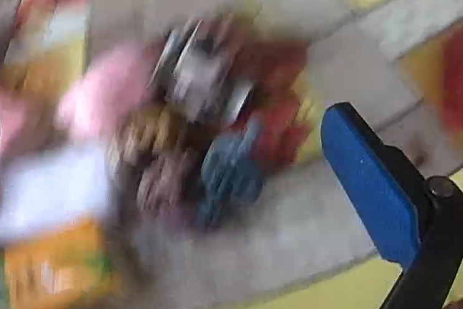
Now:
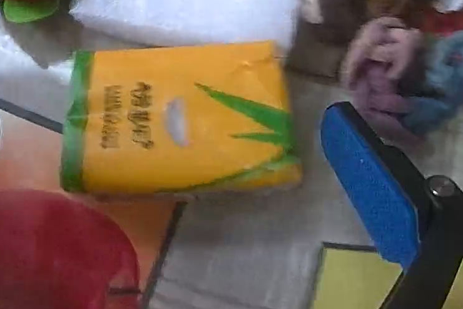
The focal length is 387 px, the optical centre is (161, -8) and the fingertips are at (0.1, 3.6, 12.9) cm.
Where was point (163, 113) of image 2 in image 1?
[41, 276]
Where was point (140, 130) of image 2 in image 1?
[32, 290]
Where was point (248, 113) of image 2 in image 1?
[81, 259]
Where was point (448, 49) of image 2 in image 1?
[206, 166]
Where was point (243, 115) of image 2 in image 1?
[78, 261]
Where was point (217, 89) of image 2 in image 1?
[63, 253]
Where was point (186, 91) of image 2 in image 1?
[48, 261]
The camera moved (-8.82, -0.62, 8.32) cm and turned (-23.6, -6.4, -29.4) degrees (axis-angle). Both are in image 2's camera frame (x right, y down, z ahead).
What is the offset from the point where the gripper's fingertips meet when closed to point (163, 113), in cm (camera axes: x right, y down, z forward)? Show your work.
Match in image 1: (41, 276)
Lens distortion: too large to triangulate
Estimated depth ≈ 11.3 cm
Right of the camera ≈ 0.1 cm
Down from the camera ≈ 3.7 cm
From the fingertips = (right, down, depth) − fingertips = (0.1, 3.7, 11.3) − (0.1, 3.6, 12.9) = (0.0, 0.1, -1.6) cm
Would closing now pinch that exact spot? yes
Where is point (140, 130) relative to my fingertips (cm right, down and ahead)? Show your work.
Match in image 1: (32, 290)
Lens distortion: too large to triangulate
Estimated depth ≈ 11.0 cm
Right of the camera ≈ -0.6 cm
Down from the camera ≈ 4.1 cm
From the fingertips = (right, down, depth) − fingertips = (-0.6, 4.1, 11.0) − (0.1, 3.6, 12.9) = (-0.7, 0.5, -1.9) cm
Would closing now pinch that exact spot? yes
